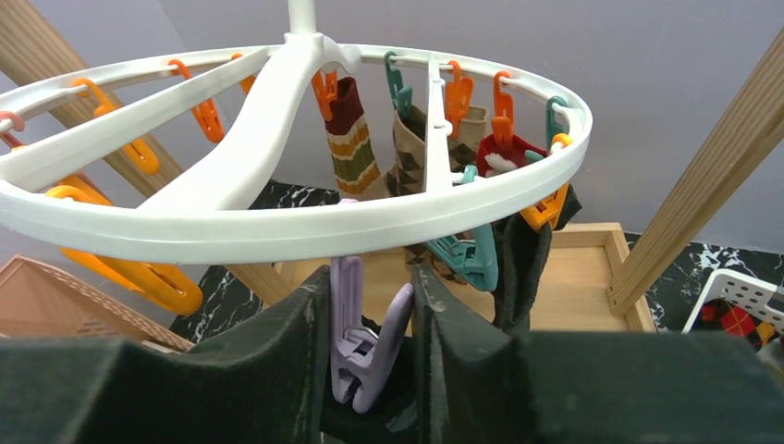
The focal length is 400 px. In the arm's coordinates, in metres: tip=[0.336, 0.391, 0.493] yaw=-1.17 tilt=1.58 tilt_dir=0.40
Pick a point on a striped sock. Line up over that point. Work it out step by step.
Striped sock: pixel (356, 148)
Where the gripper would land: (371, 273)
Gap right in the image ≈ -0.061 m
Gap up in the image ≈ 0.283 m
Image right, in the arm's axes = (cos(yaw), sin(yaw)) = (cos(-1.17), sin(-1.17)) = (0.390, -0.921)
Image up, in the arm's axes = (-sin(yaw), cos(yaw)) = (0.921, 0.390)
Move = gap right * image right + gap up * image up = -0.061 * (0.390, -0.921) + 0.283 * (0.921, 0.390) = (0.237, 0.167) m
Target = tip + move = (0.336, 0.391) + (0.237, 0.167) = (0.573, 0.558) m
Length of the move = sqrt(0.237^2 + 0.167^2) = 0.290 m
Lined up to begin with (within 0.02 m)? 0.290 >= 0.02, so no
